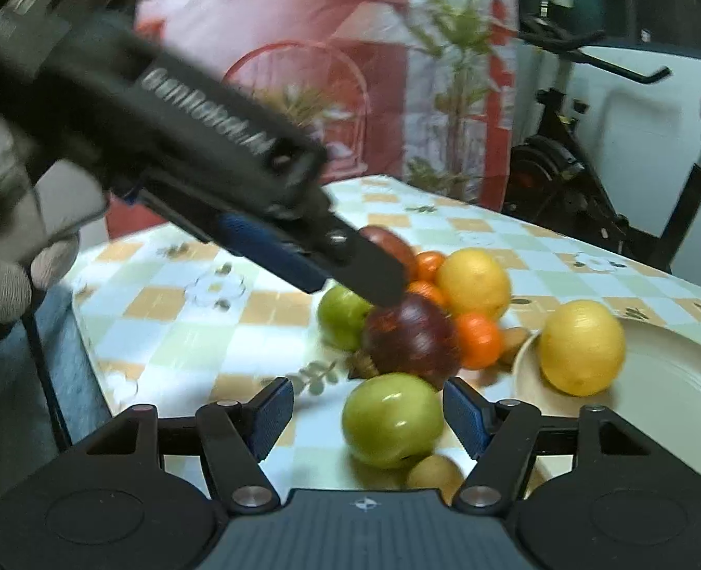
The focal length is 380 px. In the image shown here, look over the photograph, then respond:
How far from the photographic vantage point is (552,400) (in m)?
0.198

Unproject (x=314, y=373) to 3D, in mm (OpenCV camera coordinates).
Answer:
(-22, 54, 235)

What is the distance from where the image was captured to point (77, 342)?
0.260 metres

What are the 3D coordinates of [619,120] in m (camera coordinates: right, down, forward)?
(0.955, -0.596, 1.055)

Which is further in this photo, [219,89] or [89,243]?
[89,243]

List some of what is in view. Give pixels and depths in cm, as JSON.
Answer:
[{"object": "green apple", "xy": [391, 420], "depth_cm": 14.0}, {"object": "dark purple fruit", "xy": [412, 337], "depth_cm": 18.5}]

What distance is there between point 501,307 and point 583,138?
4.576 ft

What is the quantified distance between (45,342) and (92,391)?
0.245ft

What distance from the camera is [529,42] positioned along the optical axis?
0.879 meters

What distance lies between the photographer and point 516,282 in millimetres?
349

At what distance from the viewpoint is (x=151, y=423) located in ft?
0.252

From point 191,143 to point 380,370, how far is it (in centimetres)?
14.7

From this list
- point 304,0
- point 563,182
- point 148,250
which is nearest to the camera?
point 148,250

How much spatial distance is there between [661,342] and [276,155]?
291 millimetres

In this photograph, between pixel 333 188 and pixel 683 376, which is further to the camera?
pixel 333 188

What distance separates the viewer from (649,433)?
166 millimetres

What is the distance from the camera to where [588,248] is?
1.464ft

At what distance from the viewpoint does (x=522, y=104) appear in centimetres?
137.4
